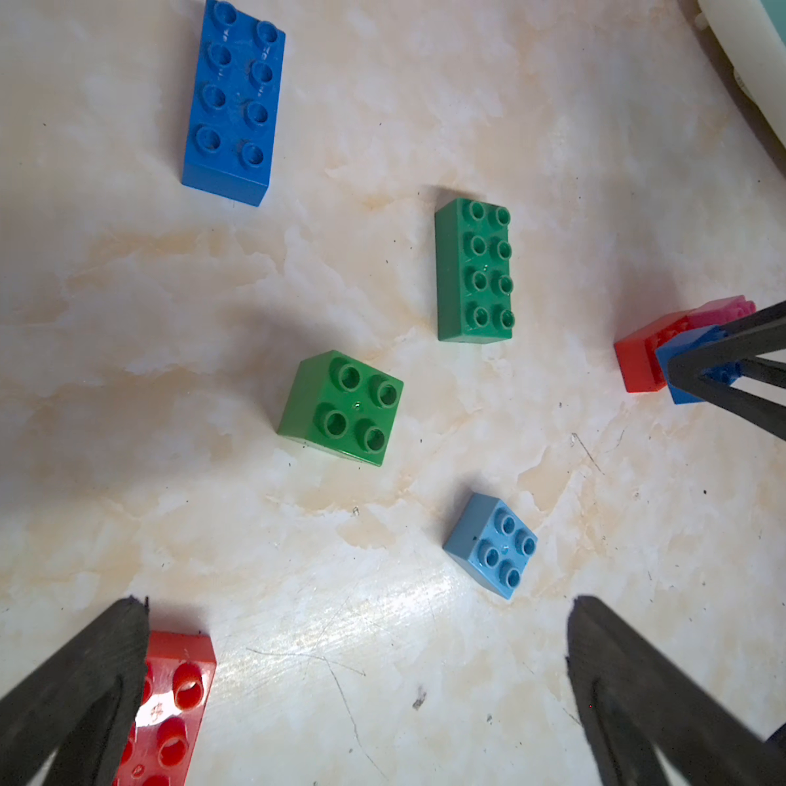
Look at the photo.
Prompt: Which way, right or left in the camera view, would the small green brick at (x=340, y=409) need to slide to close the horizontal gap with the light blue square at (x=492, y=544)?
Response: Right

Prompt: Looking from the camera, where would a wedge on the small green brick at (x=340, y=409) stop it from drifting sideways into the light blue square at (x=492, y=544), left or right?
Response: Right

